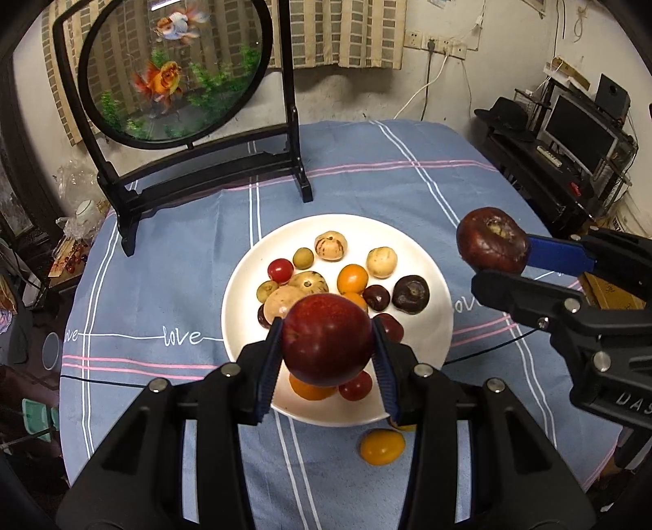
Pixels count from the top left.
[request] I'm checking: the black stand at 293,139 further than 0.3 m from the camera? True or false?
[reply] true
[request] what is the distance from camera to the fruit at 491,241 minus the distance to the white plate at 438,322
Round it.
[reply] -0.16 m
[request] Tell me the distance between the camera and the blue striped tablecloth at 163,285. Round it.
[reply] 0.30 m
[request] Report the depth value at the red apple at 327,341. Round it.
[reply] 0.09 m
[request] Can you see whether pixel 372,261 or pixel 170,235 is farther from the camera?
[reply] pixel 170,235
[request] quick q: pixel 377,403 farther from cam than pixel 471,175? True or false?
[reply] false
